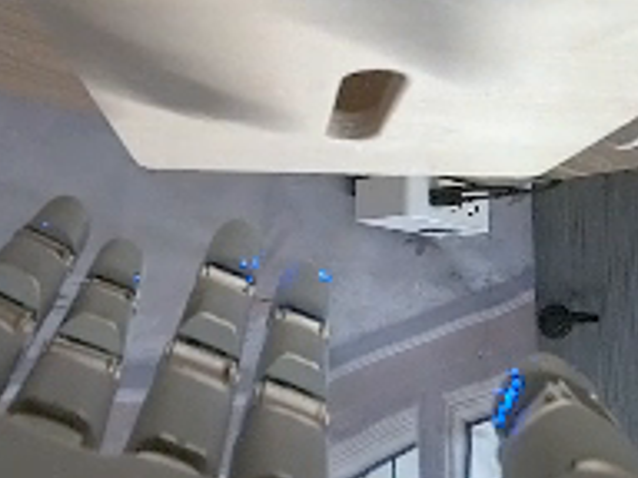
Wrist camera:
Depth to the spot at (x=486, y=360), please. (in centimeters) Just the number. 94.6
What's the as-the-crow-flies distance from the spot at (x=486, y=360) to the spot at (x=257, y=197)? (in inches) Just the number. 15.6
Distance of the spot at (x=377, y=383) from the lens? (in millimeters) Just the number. 797
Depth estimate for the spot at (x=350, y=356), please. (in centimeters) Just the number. 77.4
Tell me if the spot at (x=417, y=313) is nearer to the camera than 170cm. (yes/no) Yes
